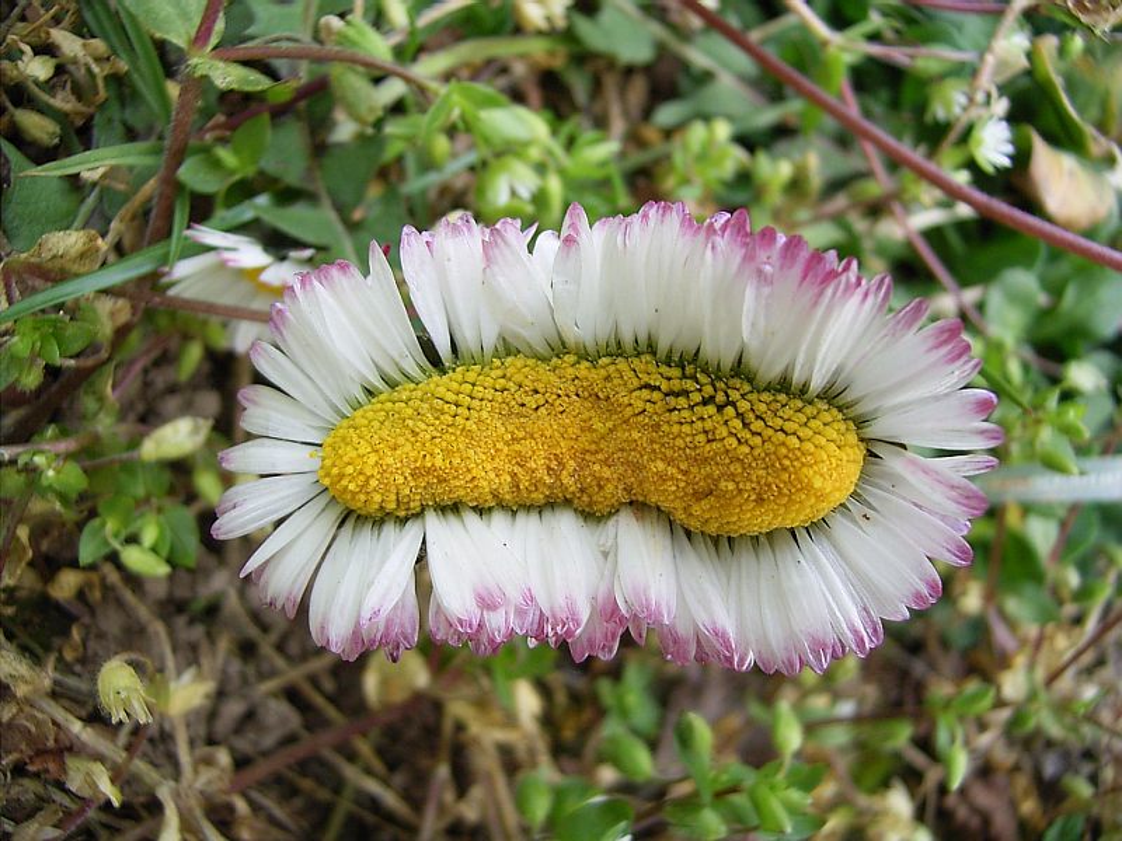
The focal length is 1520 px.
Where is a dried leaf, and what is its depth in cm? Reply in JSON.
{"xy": [1068, 187], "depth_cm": 9.9}
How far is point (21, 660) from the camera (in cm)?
8.5
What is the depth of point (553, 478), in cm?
7.7
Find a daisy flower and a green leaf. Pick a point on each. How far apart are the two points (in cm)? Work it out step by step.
Daisy flower: pixel (610, 445), depth: about 7.7 cm
Green leaf: pixel (104, 159), depth: about 8.4 cm
Gap across the image: about 3.2 cm
Depth gap = 8.4 - 7.7 = 0.7 cm
Straight-line distance = sqrt(gap across the image^2 + depth gap^2) = sqrt(3.2^2 + 0.7^2) = 3.3 cm
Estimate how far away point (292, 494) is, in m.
0.079
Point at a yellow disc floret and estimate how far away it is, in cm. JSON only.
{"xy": [598, 445], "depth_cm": 7.7}
